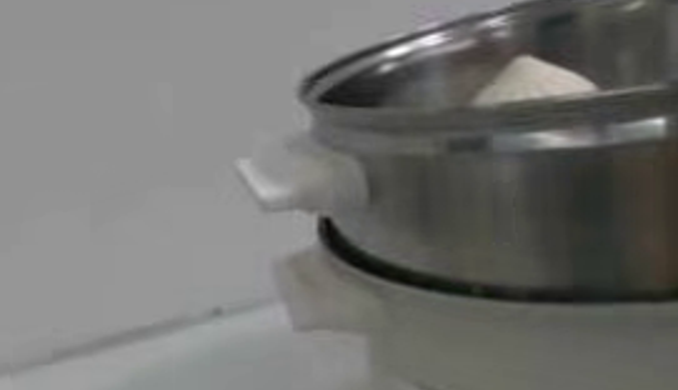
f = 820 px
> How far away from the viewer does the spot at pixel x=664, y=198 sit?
28.1 centimeters
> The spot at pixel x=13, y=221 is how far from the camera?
64.4 centimeters
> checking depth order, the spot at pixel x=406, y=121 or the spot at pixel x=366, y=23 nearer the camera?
the spot at pixel x=406, y=121
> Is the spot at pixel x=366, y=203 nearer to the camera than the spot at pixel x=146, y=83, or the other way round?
the spot at pixel x=366, y=203
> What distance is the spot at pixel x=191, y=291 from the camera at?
70.1 centimeters
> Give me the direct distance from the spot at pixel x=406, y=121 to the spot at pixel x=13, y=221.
44.4 centimeters
